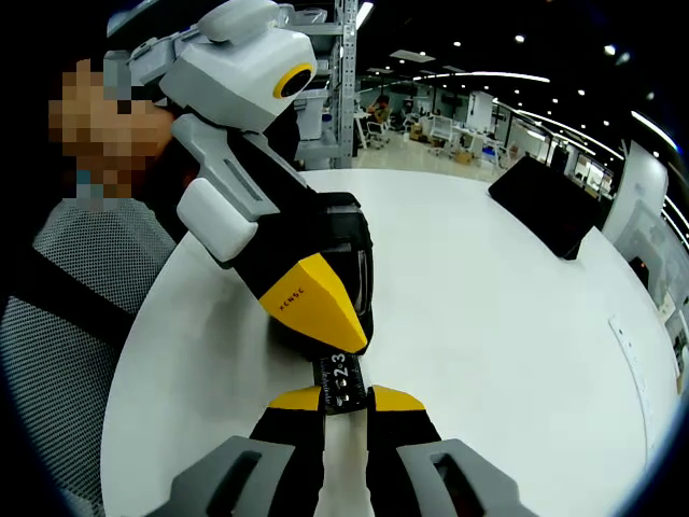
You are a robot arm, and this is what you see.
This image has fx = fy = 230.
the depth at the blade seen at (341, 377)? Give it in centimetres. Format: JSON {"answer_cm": 11}
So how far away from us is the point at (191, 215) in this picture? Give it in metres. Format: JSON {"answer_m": 0.07}
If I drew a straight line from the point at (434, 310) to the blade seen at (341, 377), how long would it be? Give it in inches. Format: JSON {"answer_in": 4}
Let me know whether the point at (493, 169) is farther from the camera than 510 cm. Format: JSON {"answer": false}
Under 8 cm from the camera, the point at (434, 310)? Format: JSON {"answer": false}
